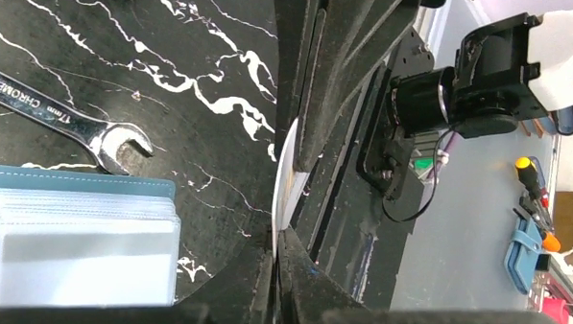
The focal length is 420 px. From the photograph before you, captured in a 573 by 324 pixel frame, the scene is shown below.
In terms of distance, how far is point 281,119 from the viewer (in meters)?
0.141

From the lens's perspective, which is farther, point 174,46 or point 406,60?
point 406,60

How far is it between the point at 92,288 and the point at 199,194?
0.094 m

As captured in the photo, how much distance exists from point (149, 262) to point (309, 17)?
6.69 inches

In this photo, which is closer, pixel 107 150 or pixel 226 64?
pixel 107 150

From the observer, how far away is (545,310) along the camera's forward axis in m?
0.754

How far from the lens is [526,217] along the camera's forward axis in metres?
0.685

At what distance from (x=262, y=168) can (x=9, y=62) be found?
17.7 centimetres

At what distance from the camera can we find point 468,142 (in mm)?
579

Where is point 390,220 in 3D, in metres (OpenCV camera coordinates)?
(0.109, 0.062, 0.435)

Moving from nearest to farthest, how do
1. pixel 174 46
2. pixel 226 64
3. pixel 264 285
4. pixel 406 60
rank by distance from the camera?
pixel 264 285, pixel 174 46, pixel 226 64, pixel 406 60

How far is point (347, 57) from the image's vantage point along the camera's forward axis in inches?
5.42

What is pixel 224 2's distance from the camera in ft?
1.034

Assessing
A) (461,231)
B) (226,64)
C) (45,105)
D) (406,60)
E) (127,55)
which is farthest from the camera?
(461,231)

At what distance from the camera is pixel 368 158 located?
0.408 m

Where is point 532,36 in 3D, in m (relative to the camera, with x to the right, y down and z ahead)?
(0.196, -0.100, 0.336)

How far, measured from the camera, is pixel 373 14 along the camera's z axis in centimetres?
14.1

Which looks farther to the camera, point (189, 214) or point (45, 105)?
point (189, 214)

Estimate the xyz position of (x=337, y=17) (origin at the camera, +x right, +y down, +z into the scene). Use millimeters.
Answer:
(15, -42, 122)

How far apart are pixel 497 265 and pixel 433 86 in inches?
14.04

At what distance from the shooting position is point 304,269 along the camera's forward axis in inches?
3.85

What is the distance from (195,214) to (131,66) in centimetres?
10.4

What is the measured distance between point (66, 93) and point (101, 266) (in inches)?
3.89
